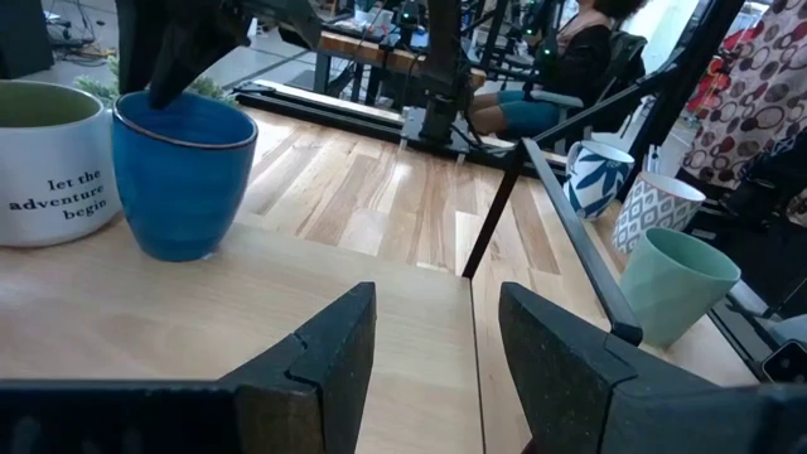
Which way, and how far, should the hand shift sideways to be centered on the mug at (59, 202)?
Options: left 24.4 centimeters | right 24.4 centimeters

left 24.4 centimeters

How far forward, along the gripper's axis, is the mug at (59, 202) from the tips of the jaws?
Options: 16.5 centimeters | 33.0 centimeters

16.5 centimeters

